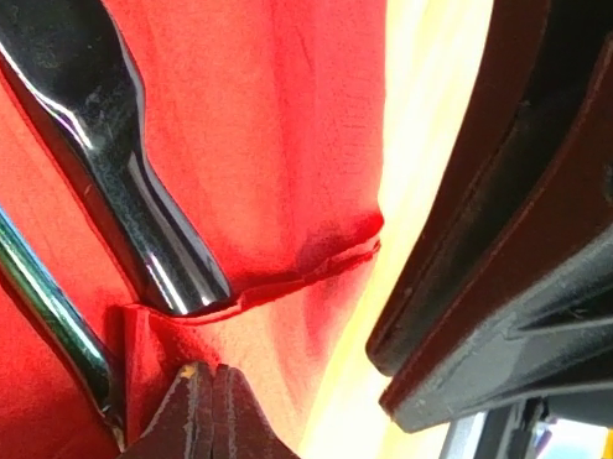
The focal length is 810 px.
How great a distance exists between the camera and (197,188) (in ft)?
0.48

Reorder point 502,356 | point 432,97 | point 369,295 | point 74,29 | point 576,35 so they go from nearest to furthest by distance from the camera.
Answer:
1. point 74,29
2. point 576,35
3. point 502,356
4. point 369,295
5. point 432,97

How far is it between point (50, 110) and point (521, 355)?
4.02 inches

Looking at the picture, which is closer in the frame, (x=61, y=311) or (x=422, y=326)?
(x=61, y=311)

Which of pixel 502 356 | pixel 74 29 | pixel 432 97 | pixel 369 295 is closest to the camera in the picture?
pixel 74 29

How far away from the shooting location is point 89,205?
11.9 centimetres

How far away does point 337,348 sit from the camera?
21.6cm

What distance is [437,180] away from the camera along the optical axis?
27.6 centimetres

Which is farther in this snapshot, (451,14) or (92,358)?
(451,14)

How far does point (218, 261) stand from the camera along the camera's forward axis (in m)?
0.15

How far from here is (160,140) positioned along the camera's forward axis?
0.439 feet

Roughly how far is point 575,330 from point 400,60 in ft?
0.34

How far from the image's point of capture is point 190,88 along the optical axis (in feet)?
0.46

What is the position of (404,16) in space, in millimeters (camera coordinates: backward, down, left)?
(-233, -59, -26)

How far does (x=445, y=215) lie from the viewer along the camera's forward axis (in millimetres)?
161

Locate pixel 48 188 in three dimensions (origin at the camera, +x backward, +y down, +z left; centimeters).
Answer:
(-11.1, -0.6, 3.7)

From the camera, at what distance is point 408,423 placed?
17.1 centimetres

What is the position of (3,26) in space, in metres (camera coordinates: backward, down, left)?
(-0.099, -0.025, 0.038)

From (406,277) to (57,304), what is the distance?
0.08 m

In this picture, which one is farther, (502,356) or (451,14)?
(451,14)

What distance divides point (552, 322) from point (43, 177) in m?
0.09

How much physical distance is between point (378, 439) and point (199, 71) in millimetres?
158
